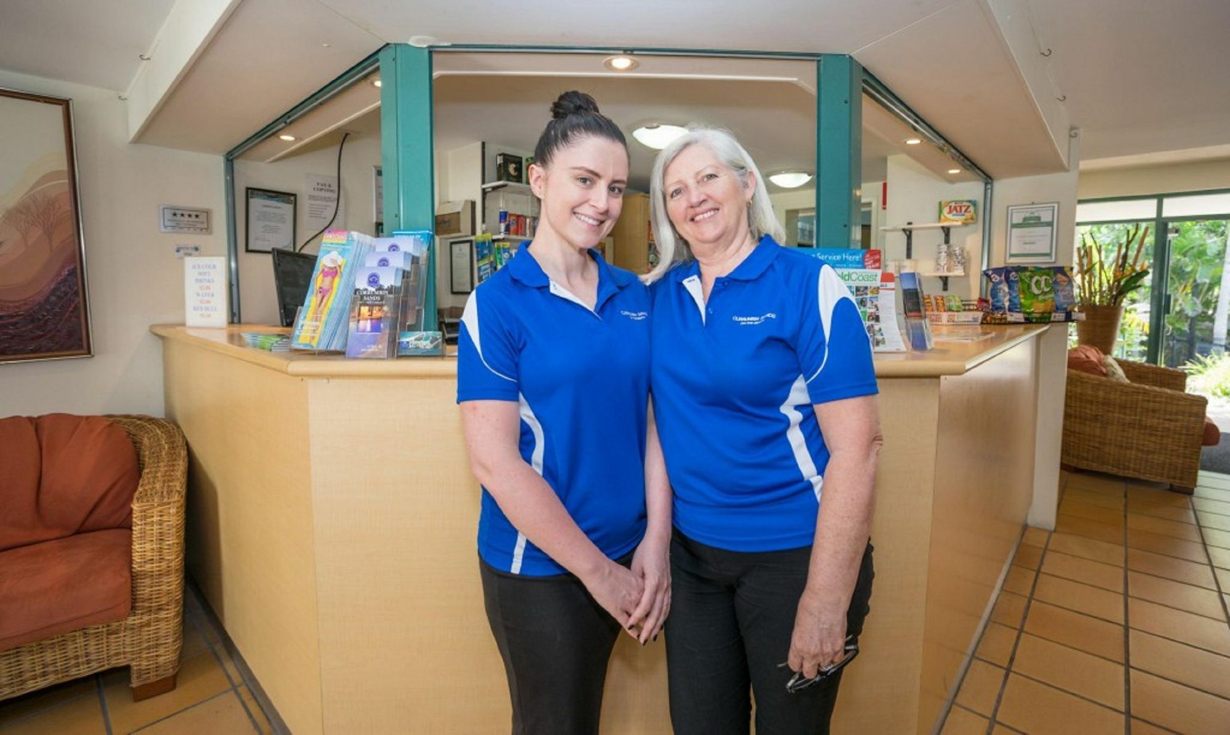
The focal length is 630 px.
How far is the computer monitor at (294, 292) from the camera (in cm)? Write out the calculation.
Edges: (296, 251), (282, 326)
True size ≈ 33.1 cm
Size in the image = √((296 - 282)² + (326 - 251)²) = 76 px
Distance from the camera = focal length · true size / size in the image = 630 · 33.1 / 76 = 274.4 cm
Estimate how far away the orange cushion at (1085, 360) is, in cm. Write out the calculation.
Edges: (1067, 357), (1106, 366)
True size ≈ 30.8 cm
Size in the image = √((1106 - 1067)² + (366 - 357)²) = 40 px
Distance from the camera = focal length · true size / size in the image = 630 · 30.8 / 40 = 485.1 cm
